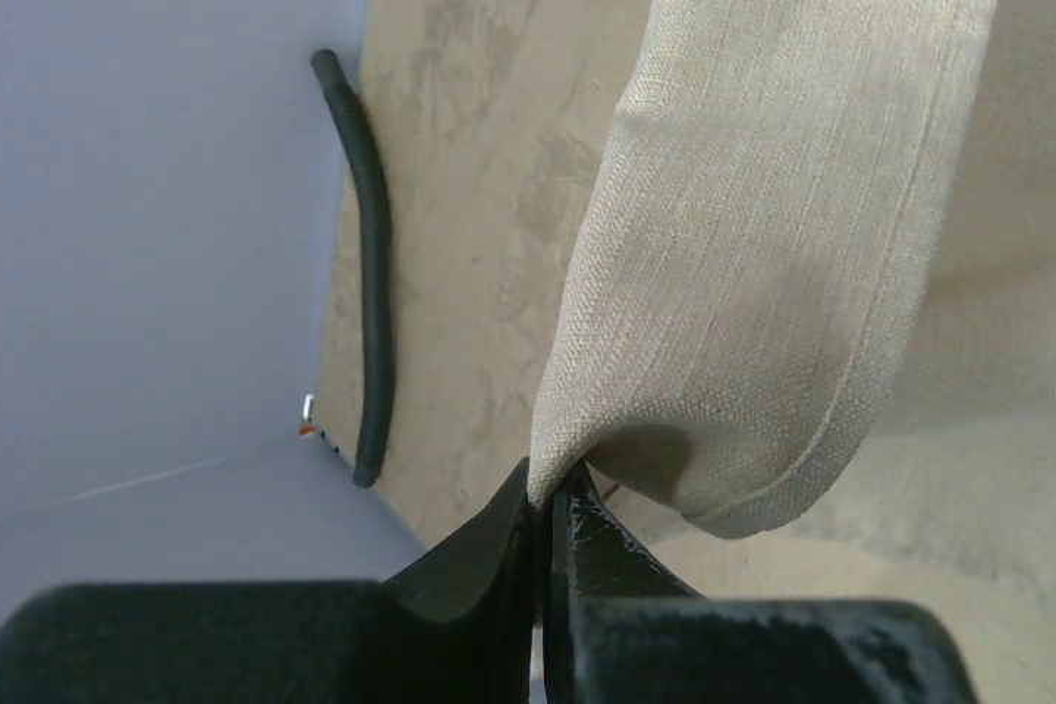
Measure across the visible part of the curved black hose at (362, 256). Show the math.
Real size ~ 34.2 cm
Edges: (344, 76), (383, 461)
Apparent size = sqrt((383 - 344)**2 + (461 - 76)**2) = 387 px
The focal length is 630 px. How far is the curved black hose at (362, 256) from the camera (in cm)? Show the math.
Distance = focal length * real size / apparent size = 630 * 34.2 / 387 = 55.7 cm
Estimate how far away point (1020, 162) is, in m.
0.236
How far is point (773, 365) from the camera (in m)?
0.119
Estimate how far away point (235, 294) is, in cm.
58.6
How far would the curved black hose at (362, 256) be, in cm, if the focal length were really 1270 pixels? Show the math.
Distance = focal length * real size / apparent size = 1270 * 34.2 / 387 = 112.2 cm
